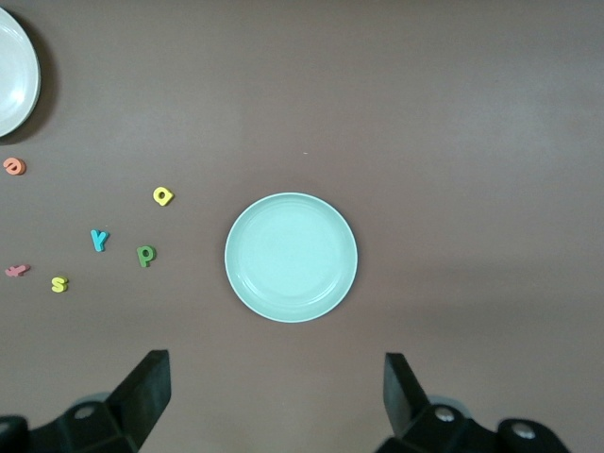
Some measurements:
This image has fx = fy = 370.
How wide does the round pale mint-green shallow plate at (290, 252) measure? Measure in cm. 19.9
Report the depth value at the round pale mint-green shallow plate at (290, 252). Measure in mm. 567
